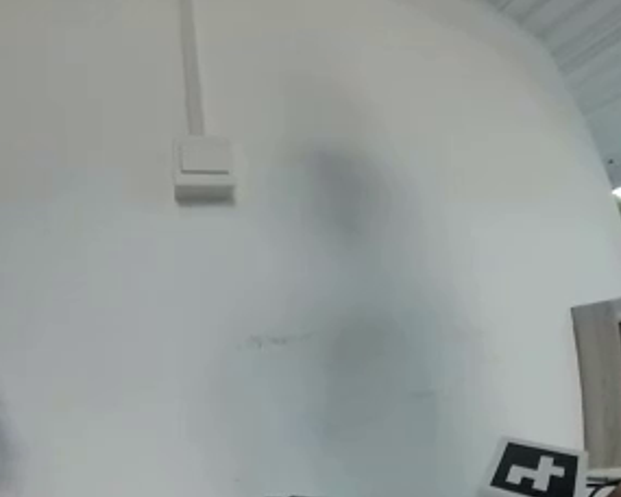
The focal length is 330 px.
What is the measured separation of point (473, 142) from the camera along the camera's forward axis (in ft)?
2.858

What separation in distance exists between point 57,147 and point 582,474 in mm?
685

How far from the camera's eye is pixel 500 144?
3.089 feet

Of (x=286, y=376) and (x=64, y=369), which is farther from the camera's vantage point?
(x=286, y=376)

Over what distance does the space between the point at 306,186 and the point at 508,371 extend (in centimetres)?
59.3

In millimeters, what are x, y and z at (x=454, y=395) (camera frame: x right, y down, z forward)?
(283, 269, 562)

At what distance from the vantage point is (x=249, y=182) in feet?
1.760

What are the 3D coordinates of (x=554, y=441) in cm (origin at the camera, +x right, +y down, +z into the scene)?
(66.6, 46.6, 66.6)

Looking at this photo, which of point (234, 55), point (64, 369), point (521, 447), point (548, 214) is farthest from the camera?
point (548, 214)

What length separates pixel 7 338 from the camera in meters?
0.315

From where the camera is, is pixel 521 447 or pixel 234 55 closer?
pixel 521 447

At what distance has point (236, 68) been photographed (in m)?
0.614

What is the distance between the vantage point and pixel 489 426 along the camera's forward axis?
57.7cm

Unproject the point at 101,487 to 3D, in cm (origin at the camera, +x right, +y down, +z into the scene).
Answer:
(-26.7, 28.7, 29.3)

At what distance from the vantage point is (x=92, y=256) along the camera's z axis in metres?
0.399

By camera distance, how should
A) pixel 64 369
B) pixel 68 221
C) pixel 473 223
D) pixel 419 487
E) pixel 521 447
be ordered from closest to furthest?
pixel 521 447, pixel 64 369, pixel 68 221, pixel 419 487, pixel 473 223

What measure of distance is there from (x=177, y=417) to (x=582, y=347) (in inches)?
42.92

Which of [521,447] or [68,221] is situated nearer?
[521,447]

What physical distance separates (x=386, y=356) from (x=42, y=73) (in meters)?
0.769

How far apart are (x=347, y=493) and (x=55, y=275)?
1.755 ft

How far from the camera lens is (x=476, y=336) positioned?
635mm

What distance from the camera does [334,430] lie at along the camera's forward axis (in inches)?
17.48

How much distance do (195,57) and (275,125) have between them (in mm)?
204
